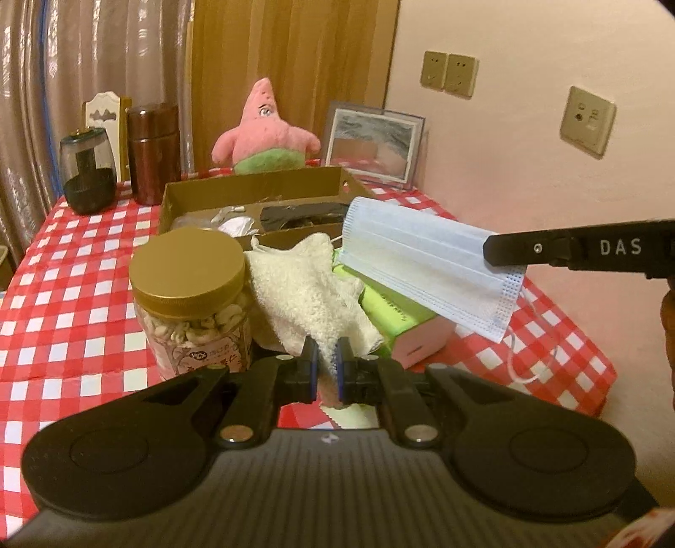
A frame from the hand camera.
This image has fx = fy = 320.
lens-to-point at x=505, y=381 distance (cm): 30
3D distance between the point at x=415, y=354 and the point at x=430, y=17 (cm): 72
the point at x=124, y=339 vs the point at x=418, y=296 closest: point at x=418, y=296
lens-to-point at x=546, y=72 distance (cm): 34
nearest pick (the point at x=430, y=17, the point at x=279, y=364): point at x=279, y=364
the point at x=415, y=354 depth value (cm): 30
